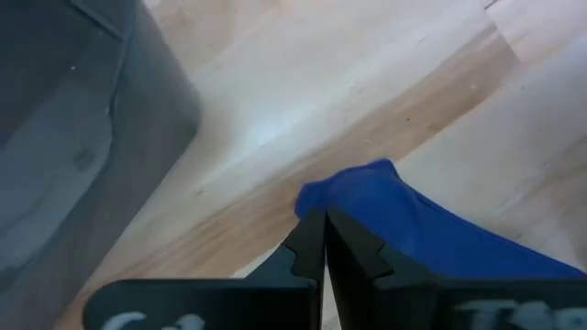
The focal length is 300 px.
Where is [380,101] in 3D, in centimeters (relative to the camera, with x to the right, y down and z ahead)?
(4.4, -3.5, 15.5)

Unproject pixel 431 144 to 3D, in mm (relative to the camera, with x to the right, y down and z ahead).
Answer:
(71, -13, 154)

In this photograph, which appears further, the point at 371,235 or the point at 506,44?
the point at 506,44

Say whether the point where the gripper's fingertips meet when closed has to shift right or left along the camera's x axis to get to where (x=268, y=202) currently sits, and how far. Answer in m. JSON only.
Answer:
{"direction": "left", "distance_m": 0.024}

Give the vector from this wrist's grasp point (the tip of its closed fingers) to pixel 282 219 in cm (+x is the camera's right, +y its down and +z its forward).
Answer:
(-1.6, 0.6, 3.6)

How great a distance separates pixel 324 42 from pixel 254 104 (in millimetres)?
50

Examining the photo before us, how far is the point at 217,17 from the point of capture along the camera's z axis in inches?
6.05

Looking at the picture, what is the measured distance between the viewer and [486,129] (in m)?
0.157

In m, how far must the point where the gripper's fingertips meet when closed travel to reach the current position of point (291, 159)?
0.048

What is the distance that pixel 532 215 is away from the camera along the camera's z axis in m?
0.154

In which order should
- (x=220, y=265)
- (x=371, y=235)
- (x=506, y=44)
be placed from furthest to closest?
(x=506, y=44)
(x=220, y=265)
(x=371, y=235)

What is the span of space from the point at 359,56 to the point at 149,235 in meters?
0.139

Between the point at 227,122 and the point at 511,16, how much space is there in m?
0.166

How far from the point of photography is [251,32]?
0.505 ft

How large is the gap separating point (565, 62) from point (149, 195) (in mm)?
231

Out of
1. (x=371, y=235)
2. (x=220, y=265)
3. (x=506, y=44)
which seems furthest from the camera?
(x=506, y=44)

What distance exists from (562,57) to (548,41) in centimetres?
1.2

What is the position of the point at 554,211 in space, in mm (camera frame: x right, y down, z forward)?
(137, 22, 155)

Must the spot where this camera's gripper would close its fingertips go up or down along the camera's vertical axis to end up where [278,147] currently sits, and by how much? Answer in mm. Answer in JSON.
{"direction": "up", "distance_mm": 30}

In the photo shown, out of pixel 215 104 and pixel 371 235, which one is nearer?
pixel 371 235

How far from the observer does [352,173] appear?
0.149m

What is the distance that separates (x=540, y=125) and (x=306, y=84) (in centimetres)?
12.8

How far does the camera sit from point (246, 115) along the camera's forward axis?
15.0 cm

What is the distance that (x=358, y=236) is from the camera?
0.259 ft

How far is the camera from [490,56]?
16.1 cm

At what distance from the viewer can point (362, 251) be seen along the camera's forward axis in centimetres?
7.0

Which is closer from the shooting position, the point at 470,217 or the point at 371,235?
the point at 371,235
